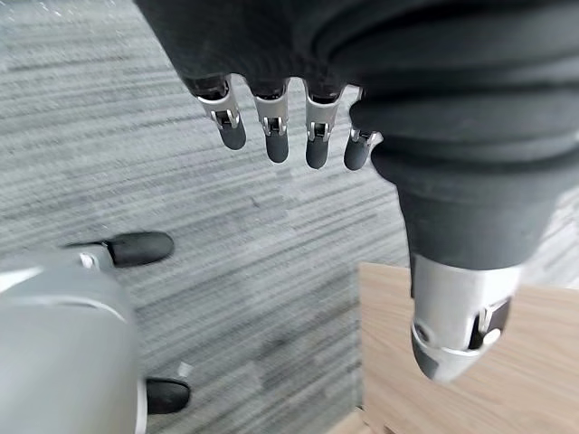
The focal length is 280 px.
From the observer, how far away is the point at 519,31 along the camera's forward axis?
0.125 ft

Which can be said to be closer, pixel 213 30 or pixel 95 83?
pixel 213 30

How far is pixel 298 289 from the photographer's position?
2.275 ft

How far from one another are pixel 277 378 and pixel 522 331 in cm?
50.1

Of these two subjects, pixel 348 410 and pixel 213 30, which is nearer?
pixel 213 30

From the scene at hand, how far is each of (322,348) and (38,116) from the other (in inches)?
29.52

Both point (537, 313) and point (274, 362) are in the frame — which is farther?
point (274, 362)

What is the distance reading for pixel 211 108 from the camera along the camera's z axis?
139mm

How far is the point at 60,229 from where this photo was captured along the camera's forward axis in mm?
494

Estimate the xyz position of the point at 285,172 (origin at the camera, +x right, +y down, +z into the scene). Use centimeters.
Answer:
(-2.4, -14.5, 67.8)

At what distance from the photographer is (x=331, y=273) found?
28.92 inches

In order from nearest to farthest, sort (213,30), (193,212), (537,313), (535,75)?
(535,75) → (213,30) → (537,313) → (193,212)

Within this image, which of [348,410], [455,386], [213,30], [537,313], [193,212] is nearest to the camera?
[213,30]

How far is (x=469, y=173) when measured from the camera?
5.1cm

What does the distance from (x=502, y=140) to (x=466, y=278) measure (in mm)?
31

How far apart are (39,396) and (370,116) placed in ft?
0.799

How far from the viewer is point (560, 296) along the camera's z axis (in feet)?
1.155

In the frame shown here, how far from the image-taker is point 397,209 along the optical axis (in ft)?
2.721

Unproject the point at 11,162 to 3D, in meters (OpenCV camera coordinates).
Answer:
(-0.469, -0.115, 0.464)

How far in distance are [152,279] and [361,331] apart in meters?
0.501

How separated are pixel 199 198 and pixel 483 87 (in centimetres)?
59.7

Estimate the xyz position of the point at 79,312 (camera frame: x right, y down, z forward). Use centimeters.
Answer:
(-19.1, 7.1, 25.1)

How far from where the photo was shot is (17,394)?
0.542ft
